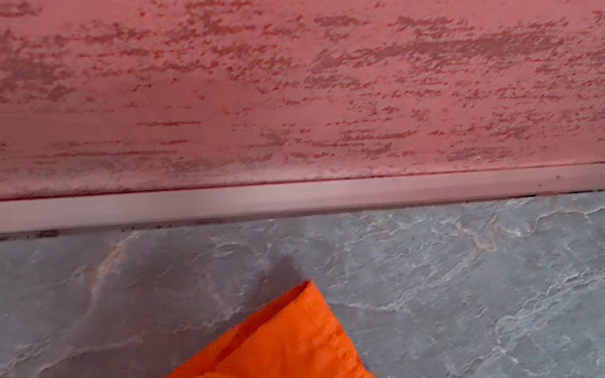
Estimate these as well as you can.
Prompt: Is the spot at <572, 91> set back farther from the camera than the spot at <286, 353>? (yes/no)
Response: yes

Prompt: Estimate how far from the lens the spot at <504, 175> is. (Unit: inches)
Response: The spot at <504, 175> sits about 14.8 inches away.

Prompt: How far off is the spot at <251, 129> from whoever took this picture? (Unit: inches)
Response: Its depth is about 11.0 inches.

Prompt: How far apart are the spot at <504, 175> and the spot at <56, 284> in real space, point to point? (Unit: inches)
Response: ~12.6 inches

Prompt: What's the camera's distance to the spot at <151, 195>? (Unit: inches)
Response: Depth: 12.1 inches.

